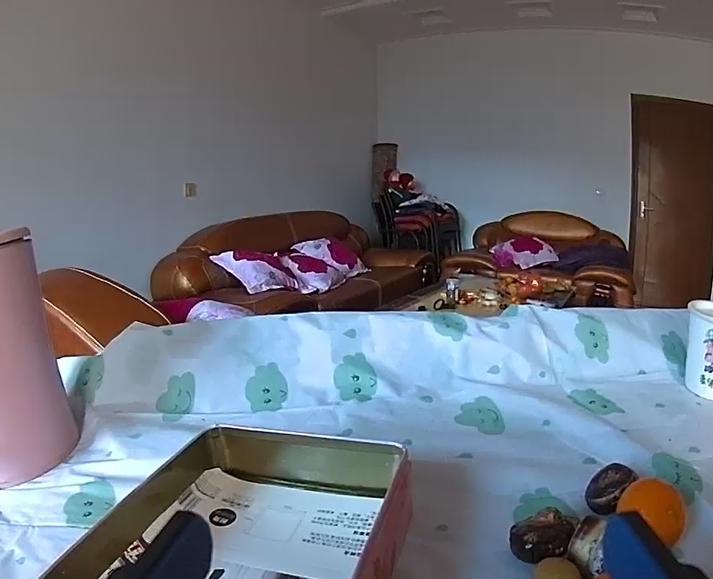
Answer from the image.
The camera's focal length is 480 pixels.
Prompt: Pixel column 417, row 98 is how far from the camera? (in m)
Response: 4.70

Prompt: Is the gap between the camera and pixel column 621, row 208 smaller than 1.8 meters? Answer yes or no.
Response: No

Prompt: What's the depth of pixel column 487, row 342 in this frame? (in m)
Response: 0.50

